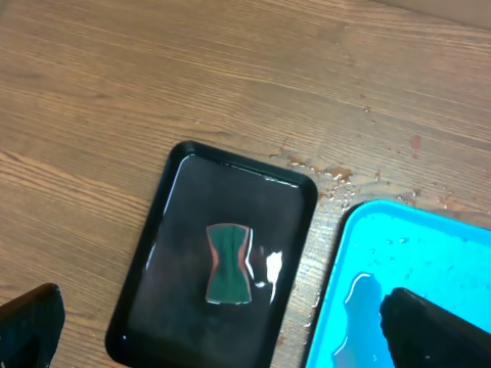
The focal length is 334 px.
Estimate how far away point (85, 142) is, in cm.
46.2
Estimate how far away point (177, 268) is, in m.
0.420
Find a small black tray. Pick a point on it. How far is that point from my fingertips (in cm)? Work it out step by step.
Where the fingertips would meet: pixel (220, 302), depth ≈ 9.5 cm
Small black tray: pixel (172, 276), depth ≈ 41.9 cm
Forward = object depth - fingertip depth = 41.9 - 9.5 = 32.4 cm
Right of the fingertips ≈ -6.4 cm
Down from the fingertips ≈ 8.2 cm
Total distance = sqrt(forward^2 + right^2 + down^2) = sqrt(32.4^2 + (-6.4)^2 + 8.2^2) = 34.0 cm
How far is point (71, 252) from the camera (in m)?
0.434
